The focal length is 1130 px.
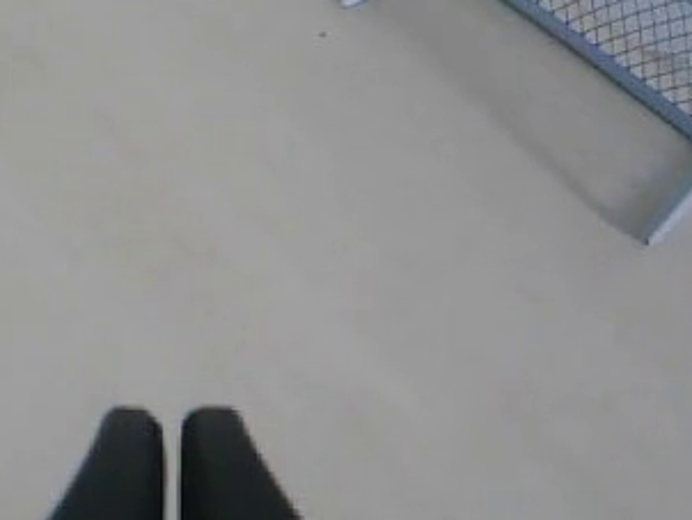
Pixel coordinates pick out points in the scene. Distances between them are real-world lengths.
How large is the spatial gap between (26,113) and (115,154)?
1.89 inches

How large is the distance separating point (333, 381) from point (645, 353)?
15.2 cm

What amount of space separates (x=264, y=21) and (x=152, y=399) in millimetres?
248

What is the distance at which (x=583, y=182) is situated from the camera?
0.601 metres

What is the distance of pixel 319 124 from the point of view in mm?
575

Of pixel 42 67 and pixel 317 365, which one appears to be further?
pixel 42 67

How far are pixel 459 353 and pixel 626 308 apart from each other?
9.4 cm

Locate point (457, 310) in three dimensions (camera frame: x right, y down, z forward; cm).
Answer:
(4.9, 2.2, 52.5)

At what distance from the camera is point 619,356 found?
537mm

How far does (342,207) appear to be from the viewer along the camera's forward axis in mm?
544

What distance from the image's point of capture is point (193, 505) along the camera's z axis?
10.1 centimetres

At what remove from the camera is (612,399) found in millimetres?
520

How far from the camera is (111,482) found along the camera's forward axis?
0.097m

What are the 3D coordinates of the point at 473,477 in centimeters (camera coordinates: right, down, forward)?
(5.0, 8.7, 47.4)

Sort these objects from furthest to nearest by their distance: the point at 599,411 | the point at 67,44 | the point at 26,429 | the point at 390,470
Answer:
the point at 67,44, the point at 599,411, the point at 390,470, the point at 26,429

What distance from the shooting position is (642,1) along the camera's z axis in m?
0.627

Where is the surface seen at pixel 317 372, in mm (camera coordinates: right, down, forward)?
(-12, 47, 482)

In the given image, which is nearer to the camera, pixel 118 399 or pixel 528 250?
pixel 118 399

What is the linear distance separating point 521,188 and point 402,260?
0.088 metres

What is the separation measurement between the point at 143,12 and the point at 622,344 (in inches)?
11.43

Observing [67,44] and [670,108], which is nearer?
[67,44]

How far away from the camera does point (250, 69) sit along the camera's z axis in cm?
58.5

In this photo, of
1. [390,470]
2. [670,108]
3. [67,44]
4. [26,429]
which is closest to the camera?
[26,429]
